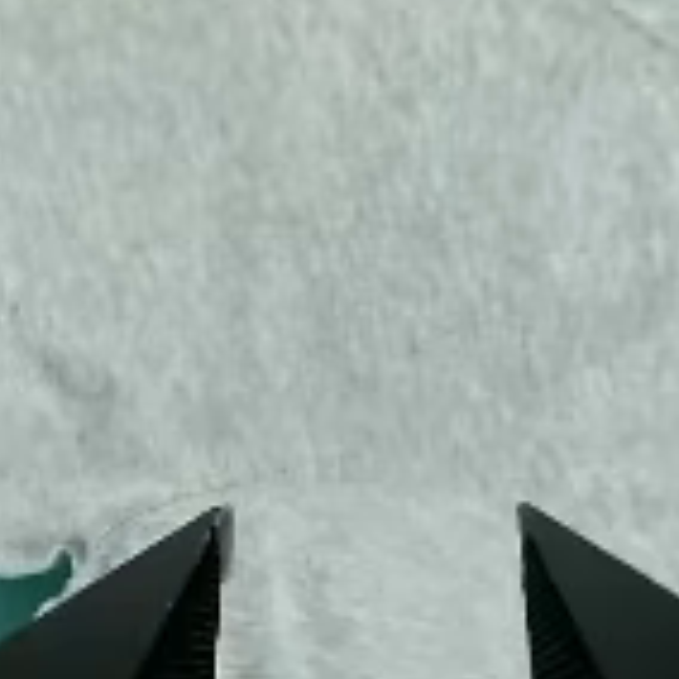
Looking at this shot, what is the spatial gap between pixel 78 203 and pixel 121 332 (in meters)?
0.04

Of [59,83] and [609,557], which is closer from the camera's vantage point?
[609,557]

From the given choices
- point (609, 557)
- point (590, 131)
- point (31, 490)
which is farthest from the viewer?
point (31, 490)

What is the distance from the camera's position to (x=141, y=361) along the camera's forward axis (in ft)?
1.01

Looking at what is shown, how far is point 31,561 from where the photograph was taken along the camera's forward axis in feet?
1.12

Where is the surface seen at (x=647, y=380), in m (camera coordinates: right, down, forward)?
(0.070, 0.009, 0.251)

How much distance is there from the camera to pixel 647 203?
241 millimetres

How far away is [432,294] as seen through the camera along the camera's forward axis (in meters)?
0.27

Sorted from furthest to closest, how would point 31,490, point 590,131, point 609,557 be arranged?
point 31,490 > point 590,131 > point 609,557

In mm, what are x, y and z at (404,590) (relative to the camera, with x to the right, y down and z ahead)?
(17, 68, 294)

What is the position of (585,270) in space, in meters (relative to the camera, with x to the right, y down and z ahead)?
(0.056, -0.016, 0.251)

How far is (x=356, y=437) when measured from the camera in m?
0.29

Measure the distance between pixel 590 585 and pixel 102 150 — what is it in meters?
0.20

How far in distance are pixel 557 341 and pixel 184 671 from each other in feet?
0.47

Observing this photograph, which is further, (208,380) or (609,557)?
(208,380)

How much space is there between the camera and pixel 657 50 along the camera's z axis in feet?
0.76

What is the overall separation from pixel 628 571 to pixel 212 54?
177 mm

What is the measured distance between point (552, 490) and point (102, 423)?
132 mm

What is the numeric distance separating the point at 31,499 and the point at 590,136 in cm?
20.0

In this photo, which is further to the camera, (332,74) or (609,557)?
(332,74)

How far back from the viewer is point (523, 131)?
24.7cm

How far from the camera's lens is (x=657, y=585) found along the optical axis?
13.8 centimetres

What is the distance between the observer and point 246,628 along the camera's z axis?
1.049ft
